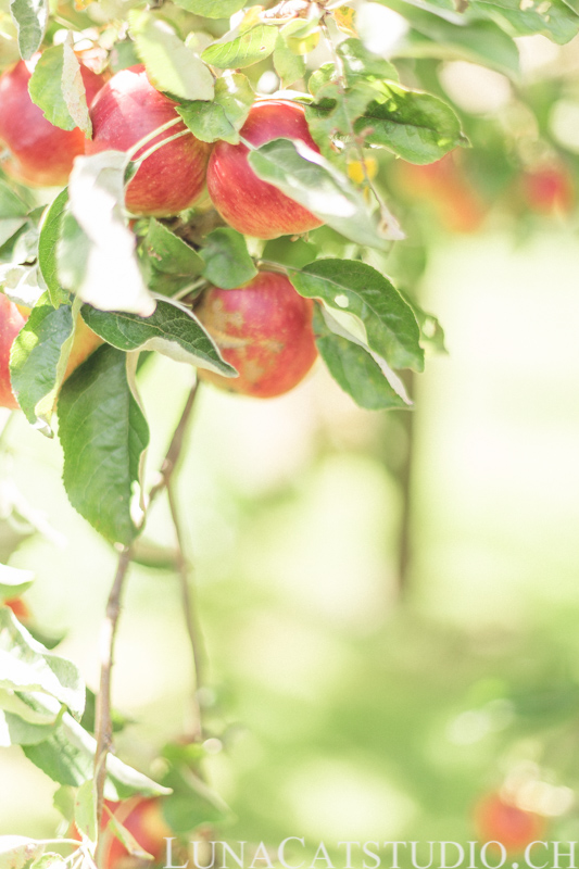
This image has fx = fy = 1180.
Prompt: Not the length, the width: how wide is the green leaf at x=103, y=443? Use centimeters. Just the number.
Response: 4

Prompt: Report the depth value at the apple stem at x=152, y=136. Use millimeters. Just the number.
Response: 560

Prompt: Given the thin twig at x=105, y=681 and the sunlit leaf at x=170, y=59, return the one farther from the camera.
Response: thin twig

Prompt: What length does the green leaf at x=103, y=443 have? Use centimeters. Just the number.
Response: 10

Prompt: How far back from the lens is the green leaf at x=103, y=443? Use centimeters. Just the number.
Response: 62

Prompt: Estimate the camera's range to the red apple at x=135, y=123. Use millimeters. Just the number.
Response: 573

